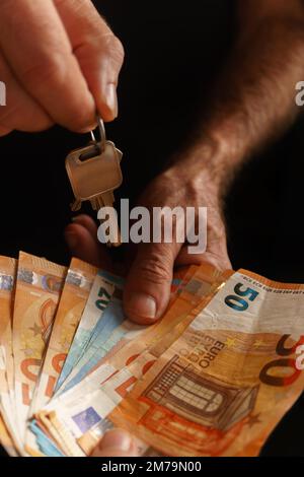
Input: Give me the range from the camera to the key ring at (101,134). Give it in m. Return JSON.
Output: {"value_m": 0.487}
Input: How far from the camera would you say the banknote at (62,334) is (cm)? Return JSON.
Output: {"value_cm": 52.6}
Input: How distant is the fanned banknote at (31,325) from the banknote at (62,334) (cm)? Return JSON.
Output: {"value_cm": 1.8}
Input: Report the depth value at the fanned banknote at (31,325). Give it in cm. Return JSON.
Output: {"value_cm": 52.9}
